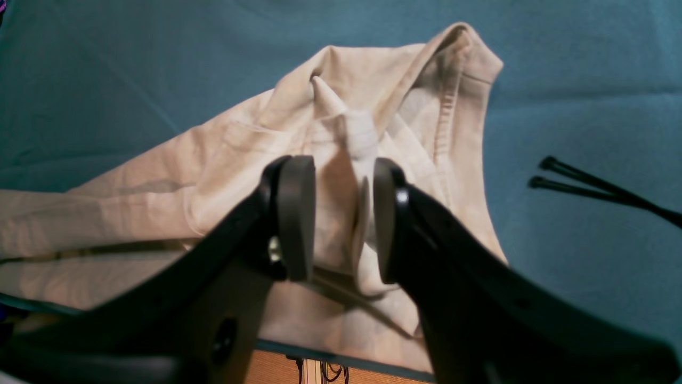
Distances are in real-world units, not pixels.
d(pixel (520,18), pixel (478,99)) = 61 mm
depth to pixel (330,23) = 225 mm
Distance (pixel (330,23), pixel (340,70)) = 68 mm
spatial distance pixel (623,210) to pixel (447,146) = 101 mm
pixel (520,18) range from camera = 181 mm
pixel (340,70) camera distance = 185 mm
